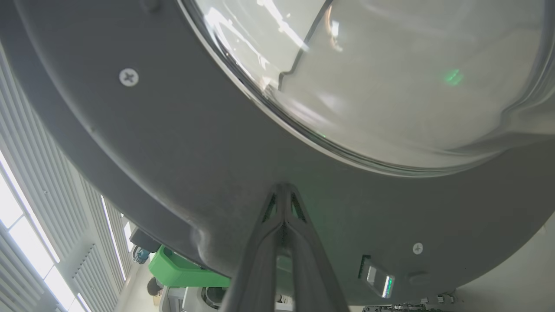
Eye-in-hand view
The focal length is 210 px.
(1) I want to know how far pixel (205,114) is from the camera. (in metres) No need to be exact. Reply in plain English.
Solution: Depth: 0.11 m.
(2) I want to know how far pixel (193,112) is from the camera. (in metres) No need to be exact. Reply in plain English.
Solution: Depth: 0.11 m.
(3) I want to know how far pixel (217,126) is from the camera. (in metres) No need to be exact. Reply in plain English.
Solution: Depth: 0.11 m.
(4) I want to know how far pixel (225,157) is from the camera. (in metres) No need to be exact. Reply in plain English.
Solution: Depth: 0.11 m.
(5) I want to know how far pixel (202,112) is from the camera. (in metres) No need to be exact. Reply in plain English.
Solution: Depth: 0.11 m.
